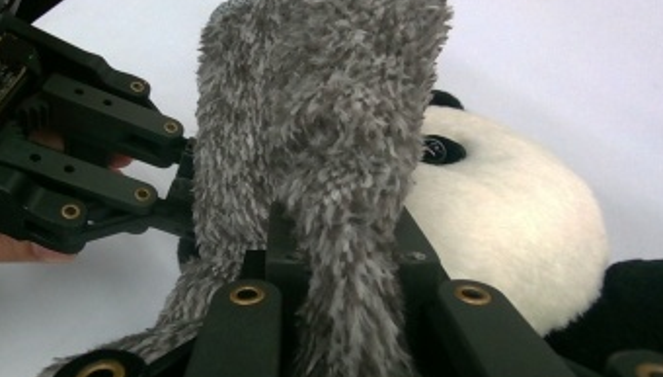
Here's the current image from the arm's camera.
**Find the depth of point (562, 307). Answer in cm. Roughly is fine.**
The camera is 12 cm from point (562, 307).

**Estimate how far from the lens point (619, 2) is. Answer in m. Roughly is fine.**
Point (619, 2) sits about 0.27 m away.

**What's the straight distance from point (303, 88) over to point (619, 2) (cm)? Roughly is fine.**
My estimate is 27 cm.

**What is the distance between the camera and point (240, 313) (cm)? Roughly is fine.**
7 cm.

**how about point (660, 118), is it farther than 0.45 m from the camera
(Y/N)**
N

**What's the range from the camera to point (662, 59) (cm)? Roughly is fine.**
That's 25 cm.

